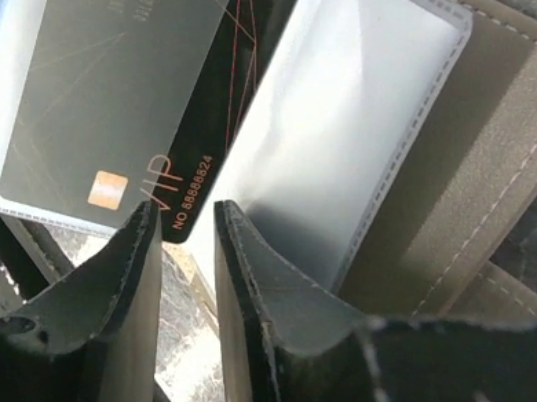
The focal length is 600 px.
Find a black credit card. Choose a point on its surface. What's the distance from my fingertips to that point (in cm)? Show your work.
Where the fingertips would meet: at (187, 212), depth: about 14.9 cm
Black credit card: at (120, 128), depth: about 15.1 cm
Ahead = object depth - fingertip depth = 15.1 - 14.9 = 0.2 cm
Right of the fingertips: about -1.7 cm
Down from the fingertips: about -2.1 cm
Distance = sqrt(ahead^2 + right^2 + down^2) = sqrt(0.2^2 + (-1.7)^2 + (-2.1)^2) = 2.7 cm
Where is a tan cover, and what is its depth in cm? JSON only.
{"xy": [529, 83], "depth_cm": 10.9}
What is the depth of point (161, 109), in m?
0.15
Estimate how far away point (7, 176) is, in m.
0.16
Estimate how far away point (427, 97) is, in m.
0.11
